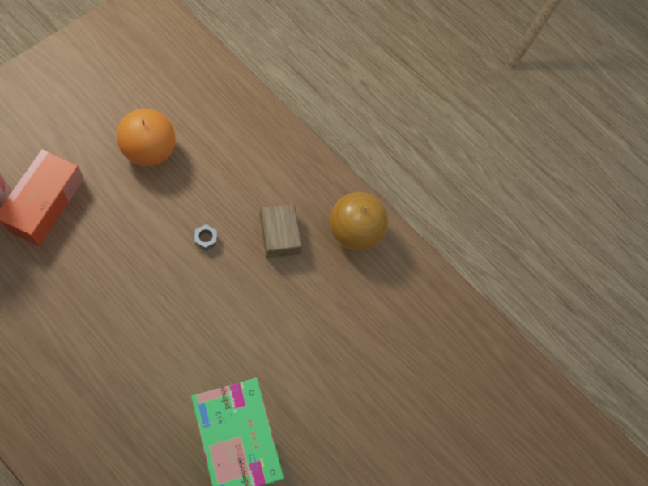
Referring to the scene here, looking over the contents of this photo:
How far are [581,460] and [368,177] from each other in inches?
37.42

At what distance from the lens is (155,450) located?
741mm

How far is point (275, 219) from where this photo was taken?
0.825 m

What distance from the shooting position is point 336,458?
0.764 meters

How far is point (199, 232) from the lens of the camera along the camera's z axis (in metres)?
0.822

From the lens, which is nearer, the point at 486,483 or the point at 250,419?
the point at 250,419

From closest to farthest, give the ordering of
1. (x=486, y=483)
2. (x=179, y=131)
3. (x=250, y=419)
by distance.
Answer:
(x=250, y=419), (x=486, y=483), (x=179, y=131)

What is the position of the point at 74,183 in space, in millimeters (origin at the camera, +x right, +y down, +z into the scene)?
(-299, -71, 816)

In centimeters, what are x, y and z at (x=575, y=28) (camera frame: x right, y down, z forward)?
(69.8, -59.4, 189.1)

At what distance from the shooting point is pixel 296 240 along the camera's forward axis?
2.687 ft

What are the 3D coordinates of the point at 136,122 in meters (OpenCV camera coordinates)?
(-0.222, -0.142, 0.806)

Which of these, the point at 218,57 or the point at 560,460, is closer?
the point at 560,460

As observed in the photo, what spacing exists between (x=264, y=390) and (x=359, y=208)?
23.8cm

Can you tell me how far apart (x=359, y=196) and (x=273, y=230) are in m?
0.111

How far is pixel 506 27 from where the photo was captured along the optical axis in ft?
6.095

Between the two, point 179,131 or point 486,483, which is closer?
point 486,483

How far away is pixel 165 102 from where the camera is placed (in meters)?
0.893

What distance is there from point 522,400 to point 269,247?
1.165 ft

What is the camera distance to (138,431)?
0.745 m

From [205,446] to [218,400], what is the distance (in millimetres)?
40

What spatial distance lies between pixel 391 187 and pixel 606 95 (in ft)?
2.212

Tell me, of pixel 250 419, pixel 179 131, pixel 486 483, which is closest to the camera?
pixel 250 419

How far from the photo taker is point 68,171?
800mm
